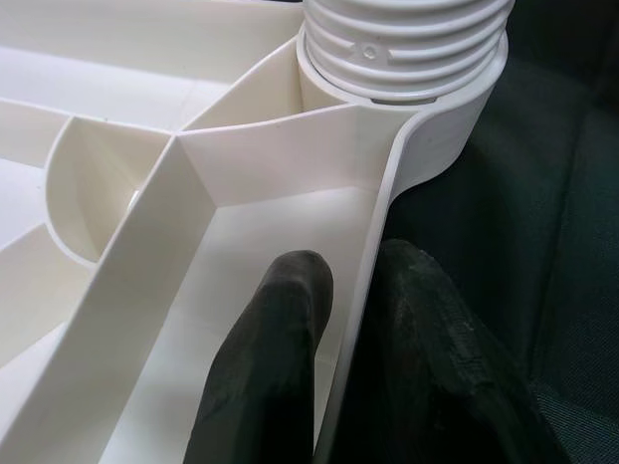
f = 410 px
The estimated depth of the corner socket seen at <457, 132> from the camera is 11 centimetres.
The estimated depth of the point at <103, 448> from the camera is 11 centimetres.
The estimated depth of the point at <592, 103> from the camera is 15 centimetres.
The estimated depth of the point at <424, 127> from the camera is 10 centimetres.
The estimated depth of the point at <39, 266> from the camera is 12 centimetres.
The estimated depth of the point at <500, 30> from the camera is 9 centimetres.
